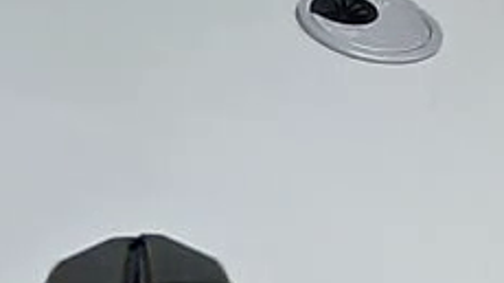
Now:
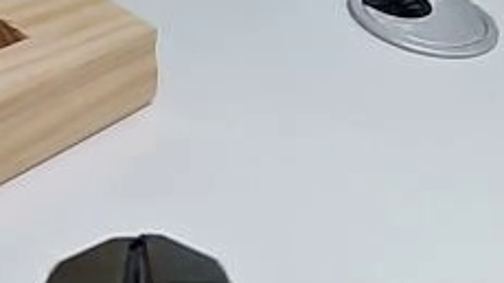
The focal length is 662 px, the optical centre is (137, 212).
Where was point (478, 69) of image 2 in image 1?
[422, 73]
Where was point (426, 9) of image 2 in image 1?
[372, 15]
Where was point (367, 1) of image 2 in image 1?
[314, 8]
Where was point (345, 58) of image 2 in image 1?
[289, 66]
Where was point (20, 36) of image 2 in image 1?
moved
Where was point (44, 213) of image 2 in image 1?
out of view
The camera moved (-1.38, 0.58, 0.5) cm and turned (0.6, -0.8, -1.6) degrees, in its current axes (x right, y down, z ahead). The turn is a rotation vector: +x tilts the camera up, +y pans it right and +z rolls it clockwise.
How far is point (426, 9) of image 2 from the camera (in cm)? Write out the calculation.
Match in image 1: (372, 15)
Lens distortion: small
With the camera's turn undone = (372, 15) rotated by (-0.6, 0.8, 1.6) degrees = (387, 28)
Parallax in x = 387 - 426 = -39 px
Pixels from centre = 387 - 137 = 250 px
Depth = (focal length · move right - pixels from centre · move ahead) / parallax = (662 · (-1.38) - 250 · 0.5) / (-39) = (-913.56 - 125) / (-39) = -1038.56 / (-39) = 26.6 cm
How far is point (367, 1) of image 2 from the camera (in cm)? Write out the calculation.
Match in image 1: (314, 8)
Lens distortion: small
With the camera's turn undone = (314, 8) rotated by (-0.6, 0.8, 1.6) degrees = (329, 20)
Parallax in x = 329 - 367 = -38 px
Pixels from centre = 329 - 137 = 192 px
Depth = (focal length · move right - pixels from centre · move ahead) / parallax = (662 · (-1.38) - 192 · 0.5) / (-38) = (-913.56 - 96) / (-38) = -1009.56 / (-38) = 26.6 cm
